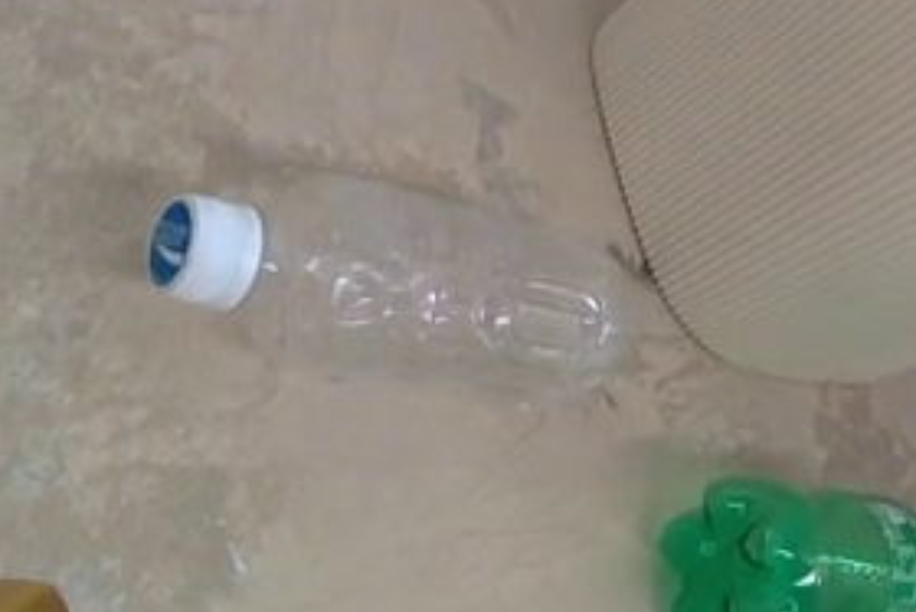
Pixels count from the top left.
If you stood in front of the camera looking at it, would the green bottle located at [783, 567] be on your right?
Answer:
No
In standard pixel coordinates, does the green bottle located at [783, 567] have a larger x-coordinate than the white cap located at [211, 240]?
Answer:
Yes
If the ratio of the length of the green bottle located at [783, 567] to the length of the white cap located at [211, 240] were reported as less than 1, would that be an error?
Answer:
Yes
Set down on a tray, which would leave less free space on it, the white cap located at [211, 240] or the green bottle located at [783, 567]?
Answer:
The green bottle
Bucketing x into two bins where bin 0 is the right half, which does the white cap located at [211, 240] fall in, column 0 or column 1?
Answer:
Column 1
